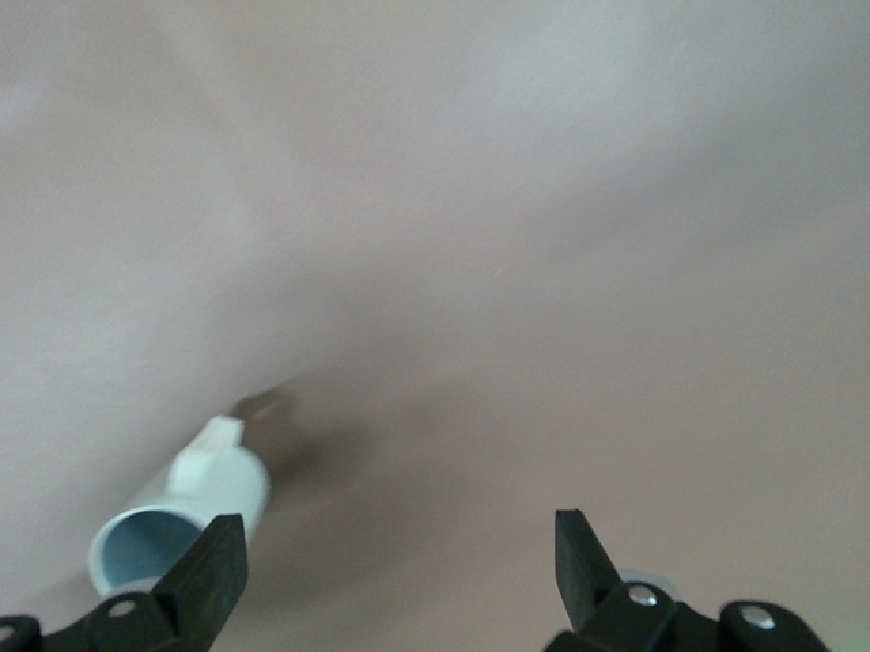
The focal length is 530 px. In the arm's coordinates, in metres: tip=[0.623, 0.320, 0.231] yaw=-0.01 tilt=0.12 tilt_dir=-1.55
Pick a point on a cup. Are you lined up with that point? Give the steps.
Cup: at (215, 476)
Where the gripper would land: (419, 334)
Gap right in the image ≈ -0.131 m
Gap up in the image ≈ -0.074 m
Image right, in the arm's axes = (cos(yaw), sin(yaw)) = (cos(-0.01), sin(-0.01)) = (1.000, -0.010)
Image up, in the arm's axes = (-sin(yaw), cos(yaw)) = (0.010, 1.000)
Move = gap right * image right + gap up * image up = -0.131 * (1.000, -0.010) + (-0.074) * (0.010, 1.000) = (-0.132, -0.073) m
Goal = tip + move = (0.623, 0.320) + (-0.132, -0.073) = (0.491, 0.247) m
Length of the move = sqrt((-0.132)^2 + (-0.073)^2) = 0.151 m
Lined up (within 0.02 m)? 0.151 >= 0.02, so no
